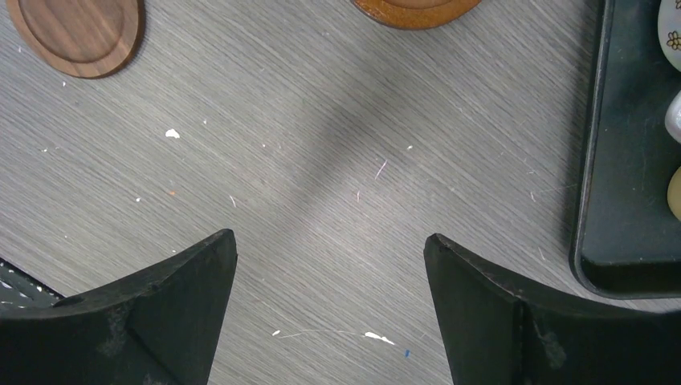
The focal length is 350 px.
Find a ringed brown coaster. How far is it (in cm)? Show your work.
Location: (83, 34)
Edges: (23, 38), (140, 38)
Apparent size = 140 − 23 = 117 px
Real size ≈ 8.1 cm
Depth = focal length × real size / apparent size = 350 × 8.1 / 117 = 24.2 cm
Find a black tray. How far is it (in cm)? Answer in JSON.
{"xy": [625, 256], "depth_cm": 25.7}
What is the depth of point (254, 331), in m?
0.305
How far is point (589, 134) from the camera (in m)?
0.210
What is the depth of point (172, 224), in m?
0.277
